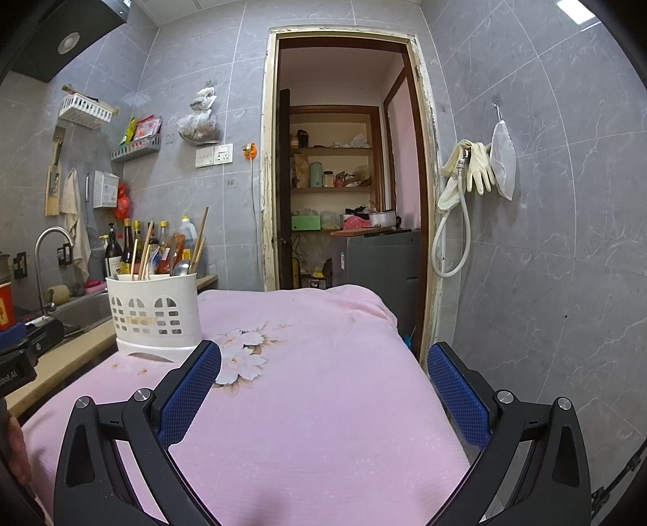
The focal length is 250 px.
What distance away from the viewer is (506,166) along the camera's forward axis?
21.68 inches

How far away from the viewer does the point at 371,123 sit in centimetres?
200.5

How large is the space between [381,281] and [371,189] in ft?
3.762

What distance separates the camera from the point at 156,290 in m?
0.296

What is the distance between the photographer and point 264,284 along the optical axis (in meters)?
1.004

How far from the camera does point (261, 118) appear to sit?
2.893 feet

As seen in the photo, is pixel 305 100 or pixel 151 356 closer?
pixel 151 356

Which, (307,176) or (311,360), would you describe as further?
(307,176)

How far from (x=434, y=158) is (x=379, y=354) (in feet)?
3.113

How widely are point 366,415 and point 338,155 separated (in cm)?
232.8

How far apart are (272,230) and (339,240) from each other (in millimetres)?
608

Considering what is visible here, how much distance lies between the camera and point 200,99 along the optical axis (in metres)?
0.764

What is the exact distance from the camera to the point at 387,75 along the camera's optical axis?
62.79 inches

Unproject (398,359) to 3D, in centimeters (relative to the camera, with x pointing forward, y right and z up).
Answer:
(31.2, 10.5, -12.1)

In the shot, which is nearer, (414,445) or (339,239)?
(414,445)

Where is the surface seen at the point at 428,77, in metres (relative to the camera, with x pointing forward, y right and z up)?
(0.835, 0.509, 0.916)

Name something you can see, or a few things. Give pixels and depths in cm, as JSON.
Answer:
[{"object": "doorway", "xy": [348, 194], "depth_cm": 223.7}, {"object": "holder", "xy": [154, 310], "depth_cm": 29.8}]

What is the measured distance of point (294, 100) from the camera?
6.349 ft
